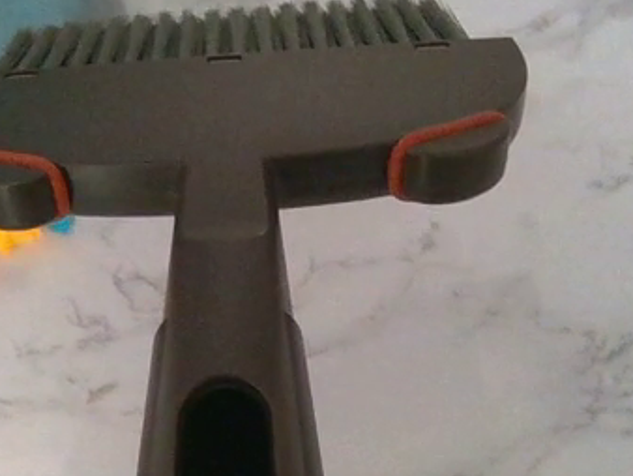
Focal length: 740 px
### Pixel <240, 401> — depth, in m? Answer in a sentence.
The distance from the camera to pixel <240, 401> is 0.096 m.

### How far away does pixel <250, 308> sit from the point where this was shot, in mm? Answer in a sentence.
The camera sees pixel <250, 308> at a depth of 109 mm.

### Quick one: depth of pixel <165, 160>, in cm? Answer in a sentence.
The distance between the lens and pixel <165, 160> is 14.9 cm.

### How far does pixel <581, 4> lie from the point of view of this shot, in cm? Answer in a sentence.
Measured from the camera, pixel <581, 4> is 38.5 cm away.

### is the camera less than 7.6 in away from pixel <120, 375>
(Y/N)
N.

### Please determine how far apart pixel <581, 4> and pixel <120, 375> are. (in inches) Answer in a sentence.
Taking depth into account, pixel <581, 4> and pixel <120, 375> are 11.2 in apart.

